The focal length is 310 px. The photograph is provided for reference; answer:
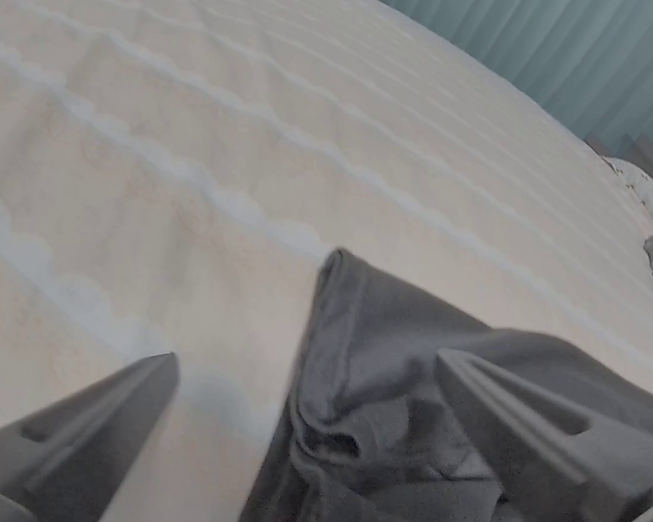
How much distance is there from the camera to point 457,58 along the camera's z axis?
0.709 m

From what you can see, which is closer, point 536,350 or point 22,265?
point 22,265

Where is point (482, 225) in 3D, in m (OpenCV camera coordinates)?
(0.123, -0.025, 0.230)

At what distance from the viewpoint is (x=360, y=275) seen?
0.139 m

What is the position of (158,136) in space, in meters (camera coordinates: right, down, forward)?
(-0.089, -0.064, 0.140)

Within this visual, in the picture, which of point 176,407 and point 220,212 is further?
point 220,212

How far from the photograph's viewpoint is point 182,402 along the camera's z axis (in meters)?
0.090

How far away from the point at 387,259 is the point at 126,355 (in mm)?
127

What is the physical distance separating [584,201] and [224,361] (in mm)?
609

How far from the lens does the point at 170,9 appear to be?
222mm

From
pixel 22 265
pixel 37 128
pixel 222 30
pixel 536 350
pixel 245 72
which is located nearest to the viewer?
pixel 22 265

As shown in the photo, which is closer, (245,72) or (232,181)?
(232,181)

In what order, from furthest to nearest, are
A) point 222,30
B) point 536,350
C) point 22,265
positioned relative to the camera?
point 222,30
point 536,350
point 22,265

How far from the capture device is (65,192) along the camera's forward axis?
101 millimetres

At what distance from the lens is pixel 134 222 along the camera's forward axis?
11.2 cm

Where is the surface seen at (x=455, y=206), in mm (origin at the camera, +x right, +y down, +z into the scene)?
(99, -40, 227)

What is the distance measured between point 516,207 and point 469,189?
0.232 feet

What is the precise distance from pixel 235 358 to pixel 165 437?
35mm

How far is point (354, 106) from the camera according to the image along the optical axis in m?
0.248

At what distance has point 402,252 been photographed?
0.567 ft

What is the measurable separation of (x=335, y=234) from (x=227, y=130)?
0.289 feet

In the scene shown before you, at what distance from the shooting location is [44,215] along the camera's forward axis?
9.3 centimetres

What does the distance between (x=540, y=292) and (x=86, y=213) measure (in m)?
0.290
